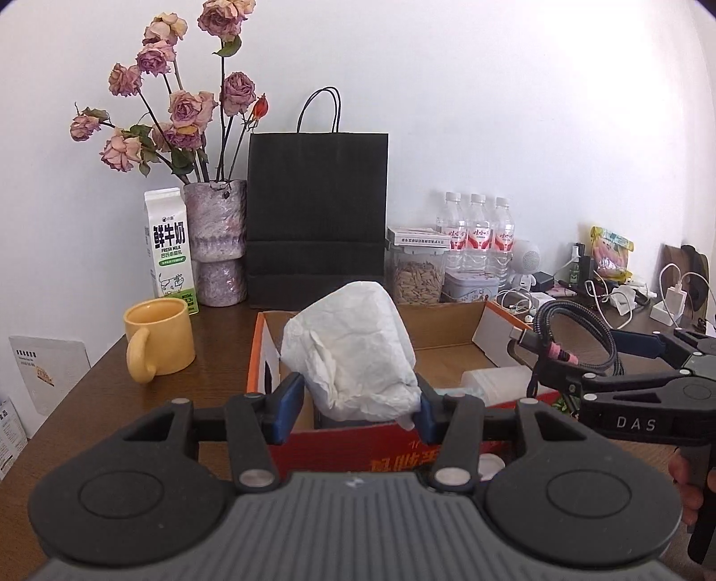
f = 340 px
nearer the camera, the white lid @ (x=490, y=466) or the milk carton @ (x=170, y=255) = the white lid
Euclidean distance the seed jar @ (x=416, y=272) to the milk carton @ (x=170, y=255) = 45 centimetres
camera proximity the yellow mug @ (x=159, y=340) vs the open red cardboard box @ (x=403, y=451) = the open red cardboard box
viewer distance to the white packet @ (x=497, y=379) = 32 centimetres
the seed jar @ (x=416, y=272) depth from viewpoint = 62 centimetres
